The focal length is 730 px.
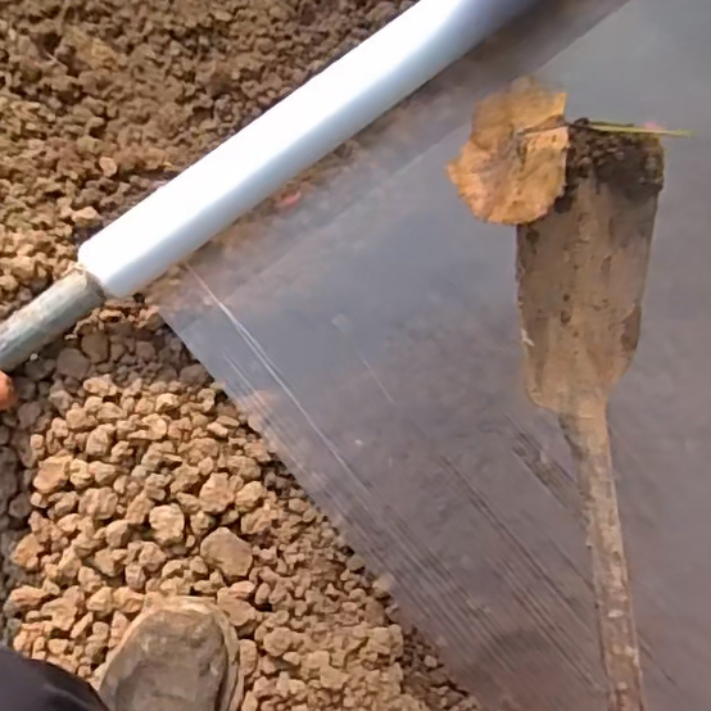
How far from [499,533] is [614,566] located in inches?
11.63

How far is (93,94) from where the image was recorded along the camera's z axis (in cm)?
70.2

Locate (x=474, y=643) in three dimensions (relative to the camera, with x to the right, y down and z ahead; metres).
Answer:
(0.103, 0.250, 0.637)

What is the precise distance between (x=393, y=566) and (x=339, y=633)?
0.259 ft

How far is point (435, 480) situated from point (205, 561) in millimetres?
214

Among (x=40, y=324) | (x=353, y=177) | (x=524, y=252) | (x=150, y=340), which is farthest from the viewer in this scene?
(x=353, y=177)

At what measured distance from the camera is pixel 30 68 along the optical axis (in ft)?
2.28

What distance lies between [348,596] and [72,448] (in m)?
0.26

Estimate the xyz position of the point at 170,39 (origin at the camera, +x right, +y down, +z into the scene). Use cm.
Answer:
(-18.0, -30.7, 71.3)

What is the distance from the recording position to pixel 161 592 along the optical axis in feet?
1.91

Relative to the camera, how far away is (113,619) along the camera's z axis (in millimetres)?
583

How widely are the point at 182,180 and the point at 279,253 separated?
13.8cm

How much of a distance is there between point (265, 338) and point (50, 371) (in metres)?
0.18

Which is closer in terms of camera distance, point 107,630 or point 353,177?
point 107,630

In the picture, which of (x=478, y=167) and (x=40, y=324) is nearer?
(x=478, y=167)

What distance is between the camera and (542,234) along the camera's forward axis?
0.34 metres

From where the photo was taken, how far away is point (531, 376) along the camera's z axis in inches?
14.03

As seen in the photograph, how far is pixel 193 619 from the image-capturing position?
1.761 feet

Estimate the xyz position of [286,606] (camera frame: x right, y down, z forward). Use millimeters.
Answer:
(-54, 197, 578)

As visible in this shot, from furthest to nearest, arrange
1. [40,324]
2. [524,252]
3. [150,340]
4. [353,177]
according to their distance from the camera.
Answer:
[353,177], [150,340], [40,324], [524,252]

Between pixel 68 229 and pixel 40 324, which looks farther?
pixel 68 229

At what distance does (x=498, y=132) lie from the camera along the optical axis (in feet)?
1.10

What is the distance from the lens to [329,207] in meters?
0.69
